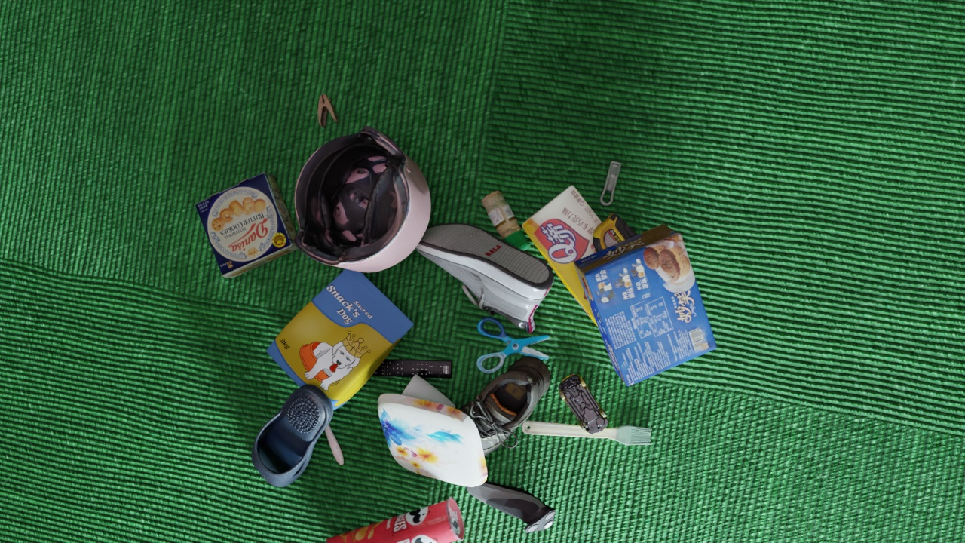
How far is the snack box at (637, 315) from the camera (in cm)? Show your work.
Edge pixels: (627, 239), (676, 366)
Physical size across the line of sight ~ 21.0 cm
Size in pixels = sqrt((676 - 627)**2 + (366 - 239)**2) = 136 px
Focal length ~ 690 px
Distance = focal length * physical size / size in pixels = 690 * 21.0 / 136 = 106.5 cm
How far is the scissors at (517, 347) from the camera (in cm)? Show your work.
Edge pixels: (477, 358), (548, 358)
Physical size across the line of sight ~ 12.2 cm
Size in pixels = 548 - 477 = 71 px
Distance = focal length * physical size / size in pixels = 690 * 12.2 / 71 = 118.6 cm
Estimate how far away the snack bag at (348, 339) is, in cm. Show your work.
Edge pixels: (384, 294), (296, 383)
Physical size across the line of sight ~ 21.3 cm
Size in pixels = sqrt((384 - 296)**2 + (383 - 294)**2) = 125 px
Distance = focal length * physical size / size in pixels = 690 * 21.3 / 125 = 117.6 cm
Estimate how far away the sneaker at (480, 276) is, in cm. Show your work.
Edge pixels: (421, 238), (541, 301)
Physical size across the line of sight ~ 22.8 cm
Size in pixels = sqrt((541 - 421)**2 + (301 - 238)**2) = 136 px
Distance = focal length * physical size / size in pixels = 690 * 22.8 / 136 = 115.7 cm
